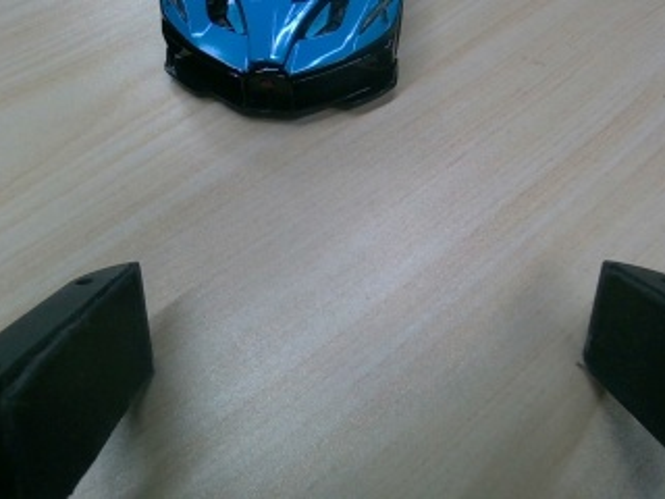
depth of pixel column 589, row 125 ... 0.128 meters
pixel column 185, row 102 camera range ... 0.129 meters
point-to-point distance pixel column 237, row 381–pixel column 418, row 402 ... 0.038 meters
d(pixel column 410, row 304, pixel column 589, row 125) ... 0.077 meters
pixel column 572, row 254 z-depth ... 0.110 meters
pixel column 572, row 254 ↔ pixel column 185, row 102 distance ... 0.111 meters
